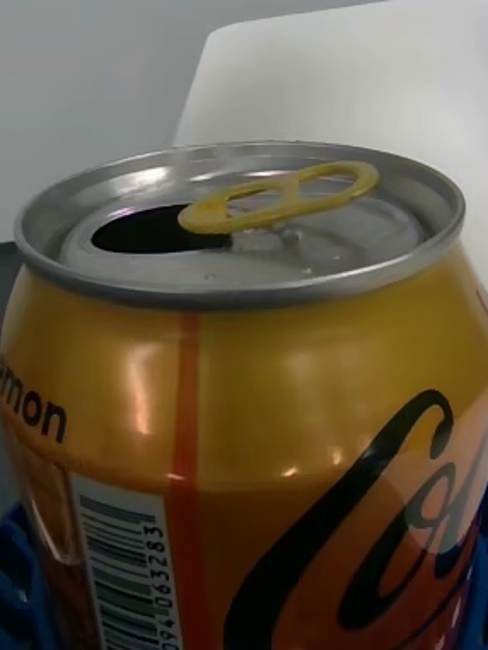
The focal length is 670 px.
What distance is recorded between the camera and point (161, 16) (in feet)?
4.630

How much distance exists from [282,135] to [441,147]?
0.111m

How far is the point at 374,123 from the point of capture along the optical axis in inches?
18.03

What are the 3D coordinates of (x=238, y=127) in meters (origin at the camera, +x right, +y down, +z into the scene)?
(-0.004, -0.146, 0.484)

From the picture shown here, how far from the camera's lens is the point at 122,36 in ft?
4.719

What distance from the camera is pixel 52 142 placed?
160.6 cm

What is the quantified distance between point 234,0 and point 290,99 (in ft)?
3.350

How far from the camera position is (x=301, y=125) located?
47.2 cm

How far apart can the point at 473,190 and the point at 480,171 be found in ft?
0.083

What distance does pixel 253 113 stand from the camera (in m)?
0.503

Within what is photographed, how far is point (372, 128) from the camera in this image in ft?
1.477

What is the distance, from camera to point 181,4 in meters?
1.395

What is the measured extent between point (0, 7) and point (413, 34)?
1.112 meters

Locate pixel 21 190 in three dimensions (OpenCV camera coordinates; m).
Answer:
(-0.564, -0.343, 1.691)

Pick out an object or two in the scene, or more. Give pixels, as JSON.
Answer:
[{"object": "can", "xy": [246, 442]}]
